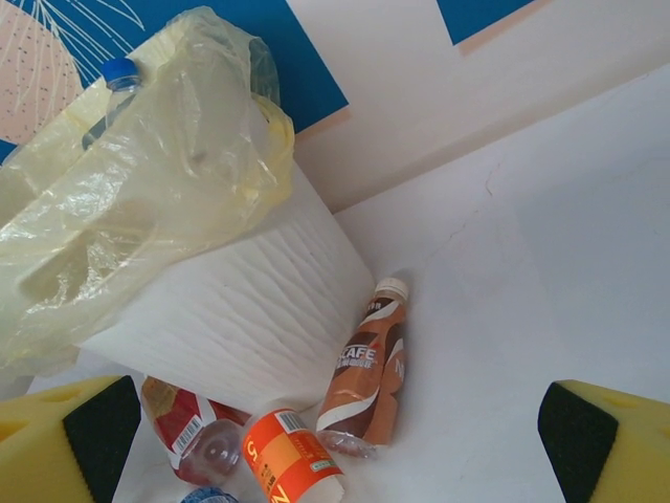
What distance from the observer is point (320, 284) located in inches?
13.72

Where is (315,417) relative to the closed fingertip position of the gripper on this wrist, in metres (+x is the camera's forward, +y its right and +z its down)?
(0.296, -0.018, 0.124)

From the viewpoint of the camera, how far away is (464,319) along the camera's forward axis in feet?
1.22

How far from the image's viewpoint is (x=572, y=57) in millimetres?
432

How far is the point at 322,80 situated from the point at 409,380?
1.057ft

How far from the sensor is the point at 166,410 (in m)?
0.41

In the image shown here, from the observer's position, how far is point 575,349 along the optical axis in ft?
1.01

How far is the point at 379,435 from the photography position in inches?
12.26

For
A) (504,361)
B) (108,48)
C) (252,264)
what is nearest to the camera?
(252,264)

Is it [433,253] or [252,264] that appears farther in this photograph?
[433,253]

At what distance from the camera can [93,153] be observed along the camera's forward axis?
20.2 centimetres

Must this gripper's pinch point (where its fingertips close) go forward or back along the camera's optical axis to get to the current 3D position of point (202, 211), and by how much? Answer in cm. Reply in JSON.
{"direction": "forward", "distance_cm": 13.8}

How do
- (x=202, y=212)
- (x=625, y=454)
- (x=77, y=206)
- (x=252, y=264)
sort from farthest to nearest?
(x=252, y=264), (x=202, y=212), (x=77, y=206), (x=625, y=454)

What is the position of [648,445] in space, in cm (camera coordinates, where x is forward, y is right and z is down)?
(6.3, 4.9, 3.0)

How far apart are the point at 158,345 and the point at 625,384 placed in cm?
32.3

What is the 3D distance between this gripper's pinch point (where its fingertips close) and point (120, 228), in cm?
17.7

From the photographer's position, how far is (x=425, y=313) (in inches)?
15.64

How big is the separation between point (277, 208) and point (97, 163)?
0.12 metres

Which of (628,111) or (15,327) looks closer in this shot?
(15,327)

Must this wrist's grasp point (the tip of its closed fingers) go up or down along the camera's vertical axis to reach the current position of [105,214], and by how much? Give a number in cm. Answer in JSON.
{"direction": "up", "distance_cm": 5.3}

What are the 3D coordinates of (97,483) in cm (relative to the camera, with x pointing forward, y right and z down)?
(8.1, -4.7, 4.6)

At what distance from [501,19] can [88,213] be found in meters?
0.41

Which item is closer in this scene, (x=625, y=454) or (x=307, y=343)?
(x=625, y=454)

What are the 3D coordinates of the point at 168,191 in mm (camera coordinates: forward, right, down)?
(220, -89, -32)

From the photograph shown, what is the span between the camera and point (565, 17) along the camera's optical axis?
405 millimetres

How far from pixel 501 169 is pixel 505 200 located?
4.9 cm

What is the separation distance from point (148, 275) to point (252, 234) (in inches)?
2.84
